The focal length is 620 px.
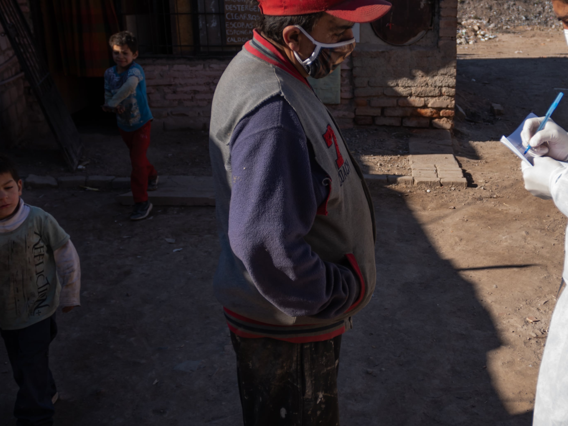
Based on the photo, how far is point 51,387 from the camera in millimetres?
2971

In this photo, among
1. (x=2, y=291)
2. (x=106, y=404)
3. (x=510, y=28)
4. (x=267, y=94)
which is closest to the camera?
(x=267, y=94)

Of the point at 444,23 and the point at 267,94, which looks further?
the point at 444,23

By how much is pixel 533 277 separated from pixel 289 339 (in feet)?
9.76

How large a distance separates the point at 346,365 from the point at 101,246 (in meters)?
2.43

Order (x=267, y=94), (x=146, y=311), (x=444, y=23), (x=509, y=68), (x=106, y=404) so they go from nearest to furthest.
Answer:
(x=267, y=94), (x=106, y=404), (x=146, y=311), (x=444, y=23), (x=509, y=68)

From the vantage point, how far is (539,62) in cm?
1341

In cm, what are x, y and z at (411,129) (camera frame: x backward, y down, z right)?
(-762, -105, 160)

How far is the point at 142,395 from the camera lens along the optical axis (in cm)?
324

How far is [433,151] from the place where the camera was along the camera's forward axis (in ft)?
22.4

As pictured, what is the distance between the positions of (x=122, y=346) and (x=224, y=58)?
4.87 m

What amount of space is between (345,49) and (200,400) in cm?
204

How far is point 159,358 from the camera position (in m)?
3.54

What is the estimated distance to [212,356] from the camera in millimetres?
3515

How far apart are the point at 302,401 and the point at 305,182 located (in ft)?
2.30

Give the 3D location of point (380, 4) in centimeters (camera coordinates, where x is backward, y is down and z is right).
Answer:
(-177, -61, 28)

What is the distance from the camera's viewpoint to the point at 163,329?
12.6 ft

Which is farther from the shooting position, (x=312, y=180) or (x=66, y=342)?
(x=66, y=342)

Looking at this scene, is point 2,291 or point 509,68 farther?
point 509,68

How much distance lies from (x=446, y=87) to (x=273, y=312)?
6226 millimetres

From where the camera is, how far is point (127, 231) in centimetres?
528

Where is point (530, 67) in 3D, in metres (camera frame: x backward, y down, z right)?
(-12.81, -3.15, 5.34)

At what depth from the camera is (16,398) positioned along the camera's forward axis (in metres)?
3.11
